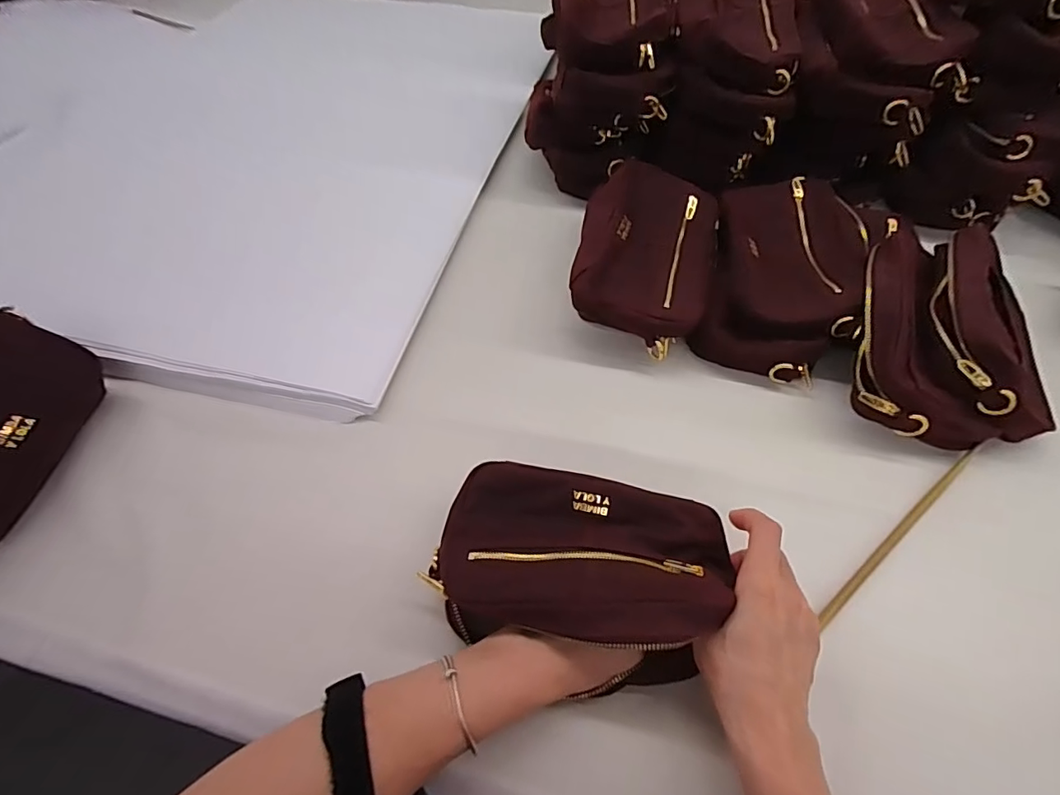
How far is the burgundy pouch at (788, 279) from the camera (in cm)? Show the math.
Endpoints: (783, 180), (782, 383)
Actual span: about 21.0 cm
Span in pixels = sqrt((783 - 782)^2 + (383 - 180)^2) = 203 px
Focal length: about 500 px
Depth = focal length * actual span / span in pixels = 500 * 21.0 / 203 = 51.7 cm
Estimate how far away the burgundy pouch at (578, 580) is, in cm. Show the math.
Endpoints: (422, 576), (735, 576)
Actual span: about 21.3 cm
Span in pixels = 735 - 422 = 313 px
Depth = focal length * actual span / span in pixels = 500 * 21.3 / 313 = 34.0 cm
